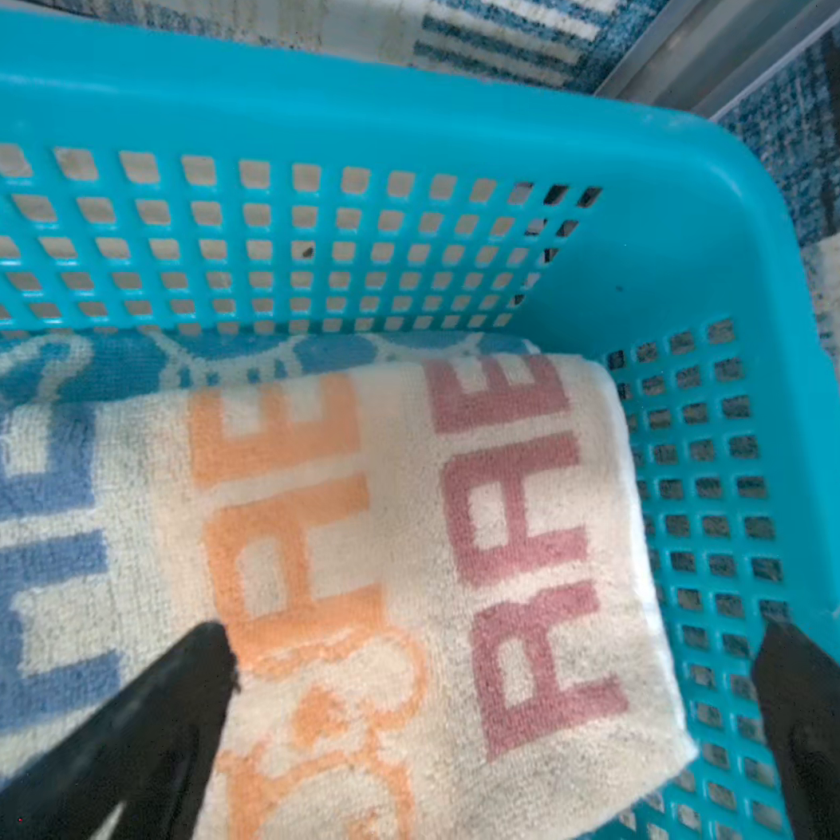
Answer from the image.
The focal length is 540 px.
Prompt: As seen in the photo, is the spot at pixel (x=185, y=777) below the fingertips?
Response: yes

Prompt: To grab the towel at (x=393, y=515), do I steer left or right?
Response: left

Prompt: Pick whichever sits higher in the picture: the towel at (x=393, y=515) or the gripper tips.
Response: the towel at (x=393, y=515)

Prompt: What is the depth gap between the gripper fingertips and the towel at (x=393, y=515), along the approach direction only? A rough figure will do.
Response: 2 inches

